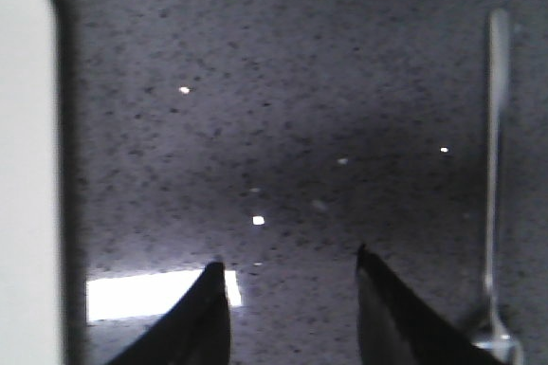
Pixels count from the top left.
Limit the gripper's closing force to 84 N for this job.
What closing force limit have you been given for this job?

The closing force limit is 84 N.

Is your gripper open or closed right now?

It is open.

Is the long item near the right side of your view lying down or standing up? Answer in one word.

Lying

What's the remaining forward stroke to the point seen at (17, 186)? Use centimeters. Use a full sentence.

The axial distance from the jaws to the point seen at (17, 186) is 9 centimetres.

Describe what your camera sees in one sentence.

Two dark gripper fingers hover over a dark speckled surface with a thin silvery utensil on the right, a white object along the left edge and a bright white rectangle at the lower left.

